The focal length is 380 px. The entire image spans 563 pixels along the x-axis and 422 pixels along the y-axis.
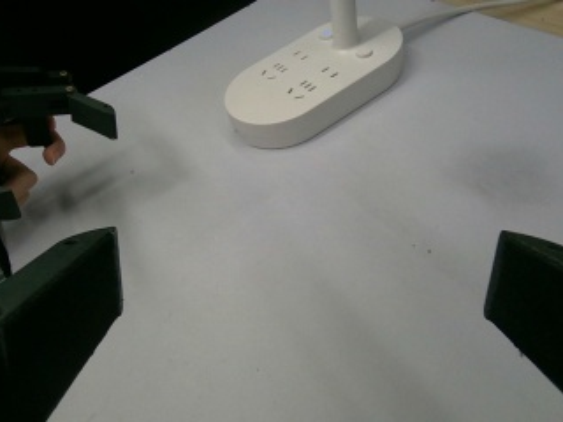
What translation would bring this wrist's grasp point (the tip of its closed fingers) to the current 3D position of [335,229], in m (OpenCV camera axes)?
(0.034, 0.007, 0.162)

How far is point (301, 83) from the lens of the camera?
0.34 meters

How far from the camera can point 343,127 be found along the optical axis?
0.34 meters

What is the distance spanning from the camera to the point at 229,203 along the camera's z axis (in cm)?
31.2

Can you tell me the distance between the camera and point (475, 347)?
0.21 metres

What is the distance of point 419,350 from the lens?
8.44 inches

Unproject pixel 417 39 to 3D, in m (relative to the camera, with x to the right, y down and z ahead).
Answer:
(0.137, -0.173, 0.390)

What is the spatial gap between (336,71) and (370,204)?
0.13 m

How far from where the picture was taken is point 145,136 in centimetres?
39.6

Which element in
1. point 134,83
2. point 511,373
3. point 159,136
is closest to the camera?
point 511,373

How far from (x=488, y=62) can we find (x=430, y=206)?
170 millimetres

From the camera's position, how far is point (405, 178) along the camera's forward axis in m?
0.29

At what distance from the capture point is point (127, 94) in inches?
18.02

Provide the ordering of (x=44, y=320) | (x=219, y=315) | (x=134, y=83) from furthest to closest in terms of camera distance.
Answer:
(x=134, y=83) > (x=219, y=315) > (x=44, y=320)

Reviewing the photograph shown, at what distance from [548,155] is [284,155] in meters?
0.19

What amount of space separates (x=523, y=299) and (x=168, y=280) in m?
0.24

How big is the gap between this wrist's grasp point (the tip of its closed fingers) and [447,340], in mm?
149

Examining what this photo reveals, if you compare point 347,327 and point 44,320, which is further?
point 347,327

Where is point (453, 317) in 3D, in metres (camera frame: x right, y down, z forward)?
(0.097, 0.060, 0.221)

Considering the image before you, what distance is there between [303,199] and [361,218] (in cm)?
4.8

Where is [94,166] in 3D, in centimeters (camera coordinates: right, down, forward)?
(-19.4, -4.6, 38.5)

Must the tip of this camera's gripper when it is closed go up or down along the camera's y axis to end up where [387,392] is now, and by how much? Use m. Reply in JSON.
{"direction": "down", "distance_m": 0.090}

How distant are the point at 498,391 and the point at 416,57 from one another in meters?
0.30

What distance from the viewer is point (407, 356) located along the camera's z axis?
214mm

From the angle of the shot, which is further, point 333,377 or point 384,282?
point 384,282

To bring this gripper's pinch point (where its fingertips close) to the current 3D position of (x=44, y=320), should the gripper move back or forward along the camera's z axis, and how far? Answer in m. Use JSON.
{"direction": "back", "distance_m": 0.049}

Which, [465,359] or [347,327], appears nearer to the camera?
[465,359]
